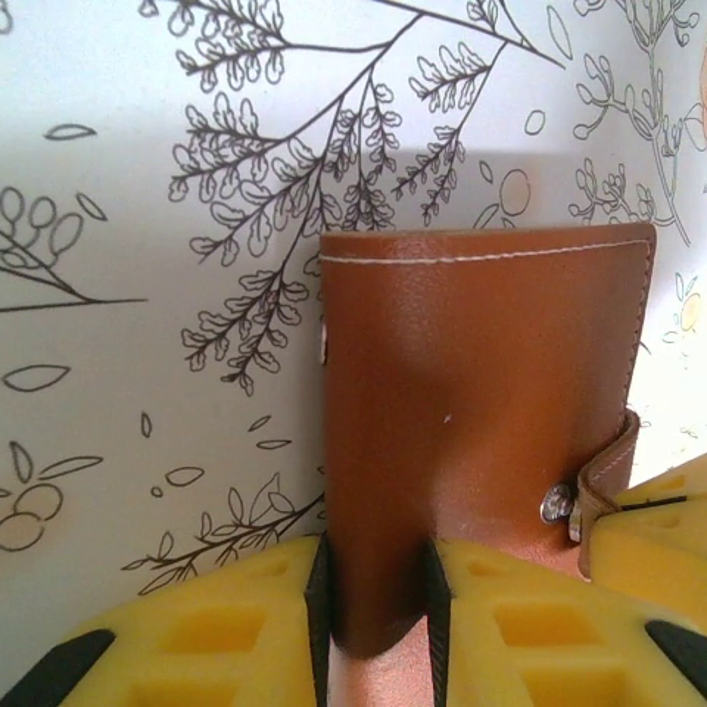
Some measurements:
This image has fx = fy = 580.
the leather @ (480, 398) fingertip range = 3 centimetres
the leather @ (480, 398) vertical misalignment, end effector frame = up: 3 centimetres
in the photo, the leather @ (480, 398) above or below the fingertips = above
